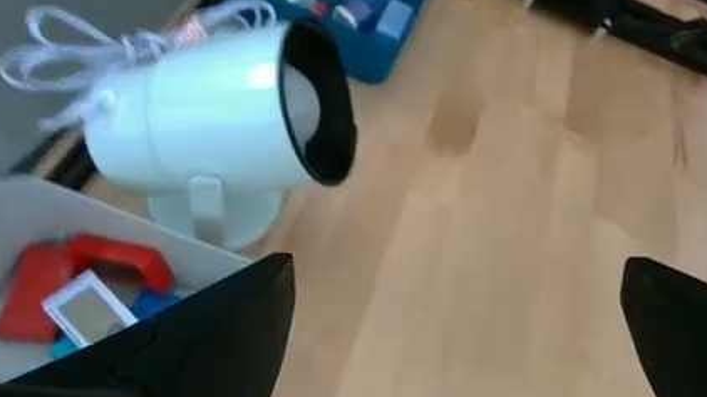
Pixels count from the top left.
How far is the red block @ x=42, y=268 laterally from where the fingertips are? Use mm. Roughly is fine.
left 256 millimeters
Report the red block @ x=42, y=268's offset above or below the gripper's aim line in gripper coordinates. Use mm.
down 122 millimeters
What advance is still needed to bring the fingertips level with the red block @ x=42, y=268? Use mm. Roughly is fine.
222 millimeters
